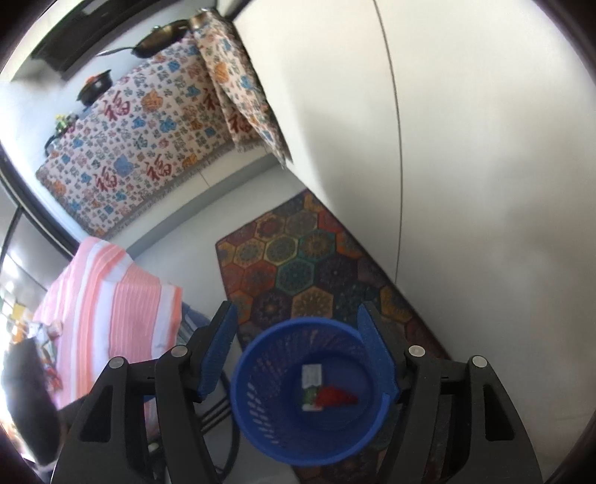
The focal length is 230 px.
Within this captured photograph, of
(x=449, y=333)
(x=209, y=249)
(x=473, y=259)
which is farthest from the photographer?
(x=209, y=249)

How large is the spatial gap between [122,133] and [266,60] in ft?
2.266

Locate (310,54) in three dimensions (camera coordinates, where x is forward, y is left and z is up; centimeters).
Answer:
(25.9, -2.2, 29.1)

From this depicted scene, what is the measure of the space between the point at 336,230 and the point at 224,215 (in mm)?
549

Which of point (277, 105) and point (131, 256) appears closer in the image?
point (277, 105)

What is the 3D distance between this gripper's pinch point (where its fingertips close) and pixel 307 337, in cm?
31.5

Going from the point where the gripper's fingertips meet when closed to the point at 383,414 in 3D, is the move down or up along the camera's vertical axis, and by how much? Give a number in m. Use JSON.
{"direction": "down", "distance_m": 0.189}

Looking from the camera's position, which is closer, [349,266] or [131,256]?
[349,266]

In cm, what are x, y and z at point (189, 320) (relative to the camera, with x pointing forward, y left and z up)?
(50.8, 26.5, -18.5)

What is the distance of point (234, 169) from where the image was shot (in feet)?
3.459

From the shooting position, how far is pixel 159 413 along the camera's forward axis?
41 mm

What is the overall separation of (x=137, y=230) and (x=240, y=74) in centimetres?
92.3

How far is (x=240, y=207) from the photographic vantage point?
3.404 feet

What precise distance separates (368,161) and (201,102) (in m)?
0.800

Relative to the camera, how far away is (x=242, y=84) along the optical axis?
0.569 m

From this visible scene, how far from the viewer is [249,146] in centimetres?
89.8

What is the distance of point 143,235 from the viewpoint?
1.040m

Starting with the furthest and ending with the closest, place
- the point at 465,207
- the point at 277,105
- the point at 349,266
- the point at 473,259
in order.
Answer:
the point at 349,266, the point at 277,105, the point at 473,259, the point at 465,207

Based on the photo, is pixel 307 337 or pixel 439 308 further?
pixel 307 337

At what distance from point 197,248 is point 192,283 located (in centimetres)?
17.9

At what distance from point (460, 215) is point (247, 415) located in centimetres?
41.7

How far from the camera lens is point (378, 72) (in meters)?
0.180

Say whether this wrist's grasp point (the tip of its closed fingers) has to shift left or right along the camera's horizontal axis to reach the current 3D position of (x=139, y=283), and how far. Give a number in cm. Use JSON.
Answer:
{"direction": "left", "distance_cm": 27.2}

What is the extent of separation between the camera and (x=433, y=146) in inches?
7.19

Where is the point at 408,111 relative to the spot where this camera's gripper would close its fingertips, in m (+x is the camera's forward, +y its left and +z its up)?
(0.054, -0.114, 0.174)

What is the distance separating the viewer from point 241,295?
73.7 centimetres

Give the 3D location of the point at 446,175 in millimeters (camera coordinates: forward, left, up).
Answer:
(188, -152, 72)
